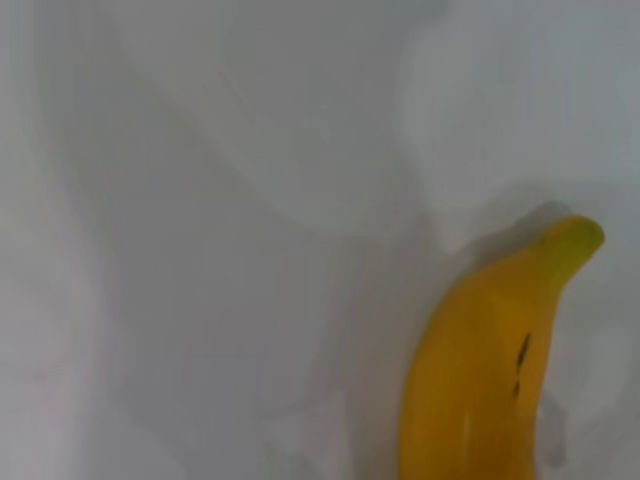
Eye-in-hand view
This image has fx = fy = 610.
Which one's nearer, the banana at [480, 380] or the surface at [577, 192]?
The banana at [480, 380]

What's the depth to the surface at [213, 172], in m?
0.166m

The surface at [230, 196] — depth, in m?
0.168m

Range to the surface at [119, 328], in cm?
16.2cm

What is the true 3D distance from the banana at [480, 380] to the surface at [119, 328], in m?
0.099m

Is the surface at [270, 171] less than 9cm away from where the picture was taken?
No

